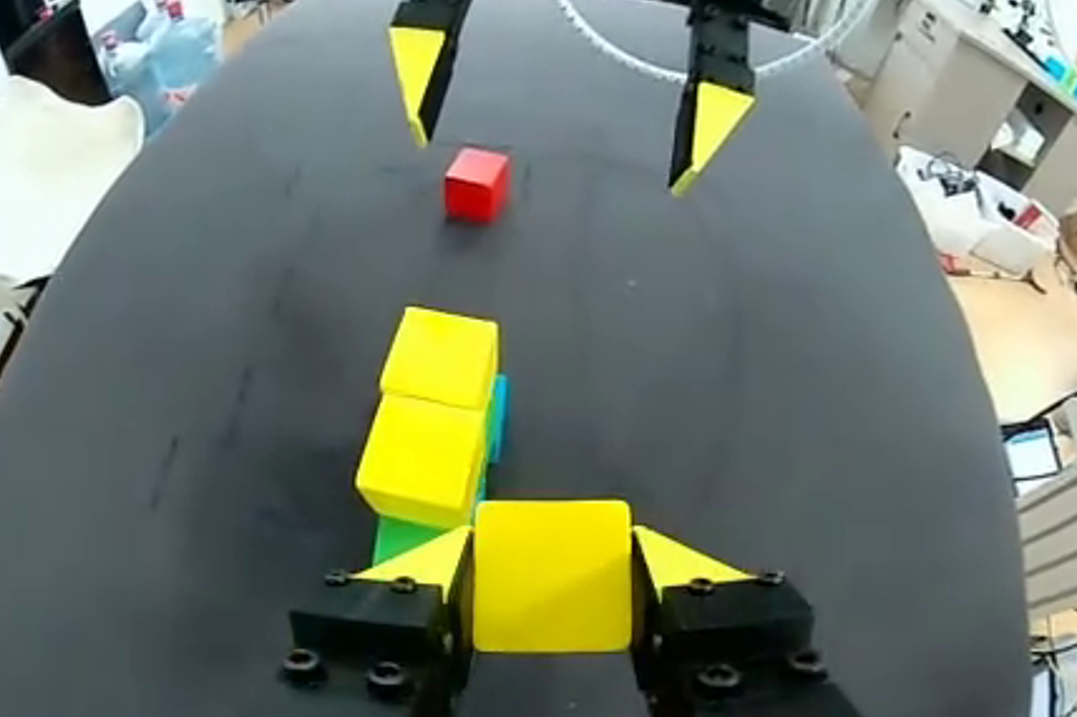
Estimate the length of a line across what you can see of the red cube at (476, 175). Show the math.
Actual span ~ 4.4 cm
Opposite edges: (473, 222), (479, 149)
Apparent span = sqrt((479 - 473)**2 + (222 - 149)**2) = 73 px
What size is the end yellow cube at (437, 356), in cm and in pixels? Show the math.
Actual span ~ 3.4 cm
Opposite edges: (391, 348), (497, 368)
Apparent span = sqrt((497 - 391)**2 + (368 - 348)**2) = 108 px
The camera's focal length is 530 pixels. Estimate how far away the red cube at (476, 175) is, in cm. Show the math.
Depth = focal length * actual span / apparent span = 530 * 4.4 / 73 = 31.9 cm
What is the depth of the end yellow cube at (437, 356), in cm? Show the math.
Depth = focal length * actual span / apparent span = 530 * 3.4 / 108 = 16.7 cm
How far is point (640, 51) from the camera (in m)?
0.476
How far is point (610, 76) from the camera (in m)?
0.437
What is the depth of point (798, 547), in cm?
22.1
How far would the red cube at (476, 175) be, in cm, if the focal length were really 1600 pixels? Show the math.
Depth = focal length * actual span / apparent span = 1600 * 4.4 / 73 = 96.4 cm
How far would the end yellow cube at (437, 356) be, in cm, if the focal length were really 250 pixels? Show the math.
Depth = focal length * actual span / apparent span = 250 * 3.4 / 108 = 7.9 cm
